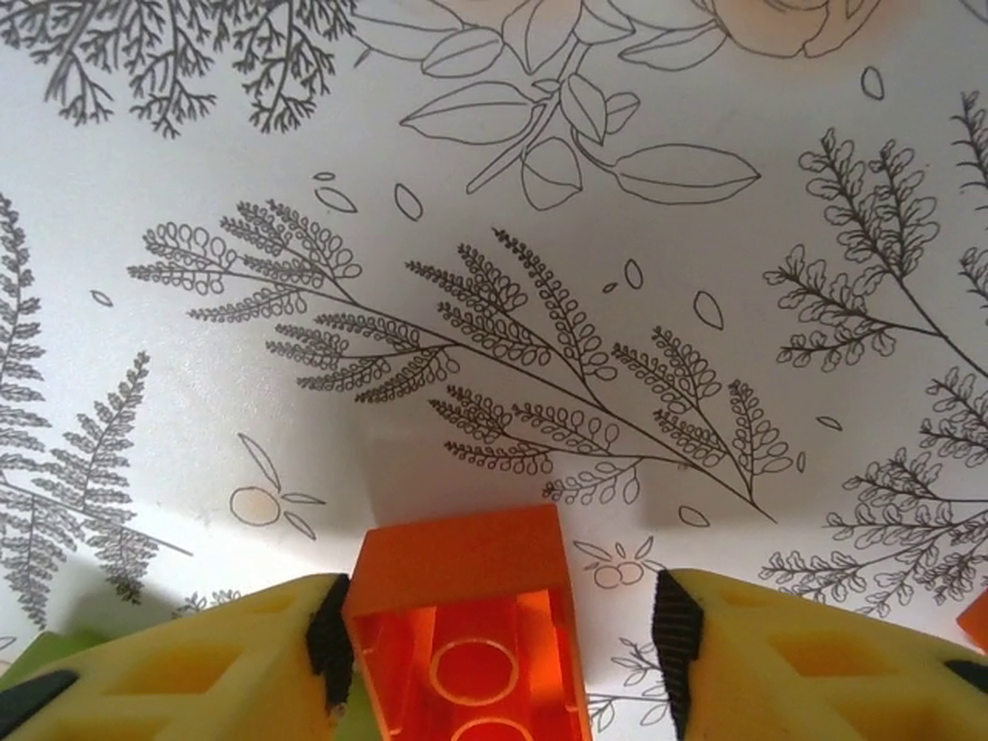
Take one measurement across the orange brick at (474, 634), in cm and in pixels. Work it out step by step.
Actual size: about 3.1 cm
Edges: (356, 650), (575, 621)
Size in pixels = sqrt((575 - 356)^2 + (650 - 621)^2) = 221 px
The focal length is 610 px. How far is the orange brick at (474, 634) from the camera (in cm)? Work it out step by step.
Distance = focal length * actual size / size in pixels = 610 * 3.1 / 221 = 8.6 cm
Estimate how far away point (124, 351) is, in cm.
9.3
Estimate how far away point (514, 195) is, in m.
0.086
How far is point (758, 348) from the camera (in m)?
0.094
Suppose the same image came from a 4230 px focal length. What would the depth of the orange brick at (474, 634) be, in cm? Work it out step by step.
Distance = focal length * actual size / size in pixels = 4230 * 3.1 / 221 = 59.3 cm
